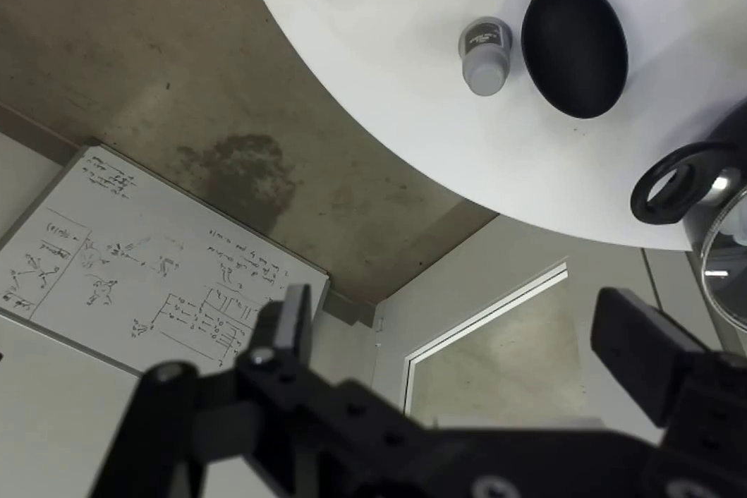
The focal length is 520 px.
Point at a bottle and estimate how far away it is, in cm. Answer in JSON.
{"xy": [485, 38], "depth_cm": 41.4}
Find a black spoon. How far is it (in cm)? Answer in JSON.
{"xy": [573, 38], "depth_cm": 41.5}
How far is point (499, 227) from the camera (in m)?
1.542
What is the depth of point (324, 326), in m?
1.807
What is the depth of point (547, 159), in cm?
52.7
